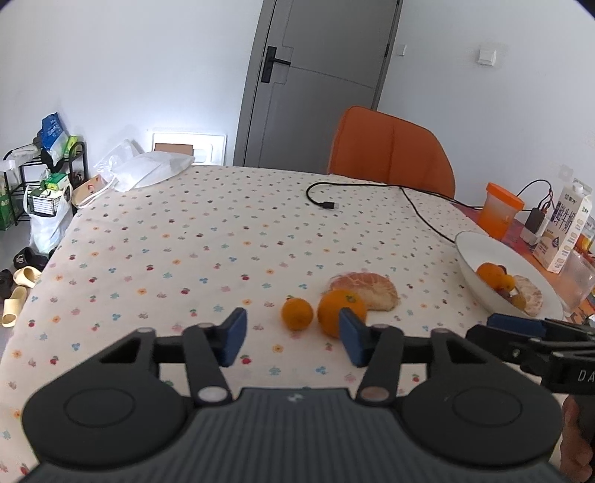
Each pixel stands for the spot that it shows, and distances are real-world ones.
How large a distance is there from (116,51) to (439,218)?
1.806 m

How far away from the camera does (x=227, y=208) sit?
1.160ft

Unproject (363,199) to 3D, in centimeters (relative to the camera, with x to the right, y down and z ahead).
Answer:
(12.5, -8.8, 48.8)

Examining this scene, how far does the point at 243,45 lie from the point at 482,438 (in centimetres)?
176.9

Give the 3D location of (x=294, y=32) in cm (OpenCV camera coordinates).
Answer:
(-0.2, -128.2, 127.7)

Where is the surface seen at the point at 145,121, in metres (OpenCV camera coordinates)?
(-0.902, -0.768, 1.372)

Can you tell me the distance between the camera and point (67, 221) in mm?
1167

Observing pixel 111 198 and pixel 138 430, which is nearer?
pixel 138 430

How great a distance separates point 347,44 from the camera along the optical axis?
1384mm

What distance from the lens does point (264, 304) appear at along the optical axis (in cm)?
22.7

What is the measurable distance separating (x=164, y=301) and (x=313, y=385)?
0.132 metres

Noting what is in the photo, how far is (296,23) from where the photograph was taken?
1244 millimetres

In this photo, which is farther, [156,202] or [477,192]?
[477,192]

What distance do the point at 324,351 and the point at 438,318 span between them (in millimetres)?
137

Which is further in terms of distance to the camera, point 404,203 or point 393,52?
point 393,52

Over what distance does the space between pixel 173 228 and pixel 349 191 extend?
13.14 inches

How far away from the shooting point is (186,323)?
0.191 meters

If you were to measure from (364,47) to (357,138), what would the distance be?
124.4cm

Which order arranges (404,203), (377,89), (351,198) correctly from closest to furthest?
(351,198), (404,203), (377,89)

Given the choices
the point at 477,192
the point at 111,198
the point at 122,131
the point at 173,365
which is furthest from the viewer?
the point at 122,131

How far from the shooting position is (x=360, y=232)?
14.69 inches

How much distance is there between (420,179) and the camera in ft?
2.757

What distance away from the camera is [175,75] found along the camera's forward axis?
4.171 ft
